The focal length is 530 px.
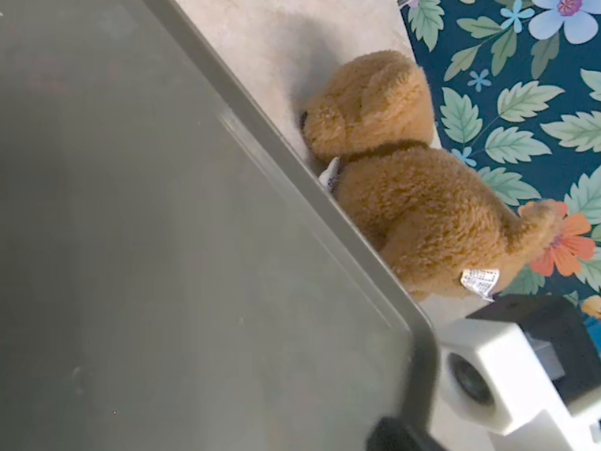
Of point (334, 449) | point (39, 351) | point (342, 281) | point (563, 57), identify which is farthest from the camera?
point (563, 57)

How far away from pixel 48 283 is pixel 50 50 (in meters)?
0.059

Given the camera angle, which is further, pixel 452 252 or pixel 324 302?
pixel 452 252

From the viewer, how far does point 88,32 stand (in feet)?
0.450

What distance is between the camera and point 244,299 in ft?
0.549

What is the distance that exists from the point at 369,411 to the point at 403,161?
350 mm

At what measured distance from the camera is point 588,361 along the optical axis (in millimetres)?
225

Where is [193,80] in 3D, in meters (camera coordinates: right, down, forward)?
(-0.034, -0.044, 0.166)

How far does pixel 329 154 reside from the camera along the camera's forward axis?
561mm

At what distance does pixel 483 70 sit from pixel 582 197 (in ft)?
0.620

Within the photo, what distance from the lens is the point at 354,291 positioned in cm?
20.8

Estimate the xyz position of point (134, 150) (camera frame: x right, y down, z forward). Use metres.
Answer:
(-0.047, -0.020, 0.145)

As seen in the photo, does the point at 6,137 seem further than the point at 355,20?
No

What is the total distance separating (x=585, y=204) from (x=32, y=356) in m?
0.766

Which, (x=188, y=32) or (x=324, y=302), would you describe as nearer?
(x=188, y=32)

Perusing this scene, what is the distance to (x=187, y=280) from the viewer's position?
0.498 feet

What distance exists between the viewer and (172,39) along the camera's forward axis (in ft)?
0.526

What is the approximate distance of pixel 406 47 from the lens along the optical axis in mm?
801

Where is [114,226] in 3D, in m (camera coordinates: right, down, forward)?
(-0.050, 0.001, 0.136)

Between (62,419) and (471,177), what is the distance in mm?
449

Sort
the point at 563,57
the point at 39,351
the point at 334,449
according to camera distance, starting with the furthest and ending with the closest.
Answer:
the point at 563,57
the point at 334,449
the point at 39,351

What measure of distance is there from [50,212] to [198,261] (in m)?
0.048

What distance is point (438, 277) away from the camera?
1.636ft
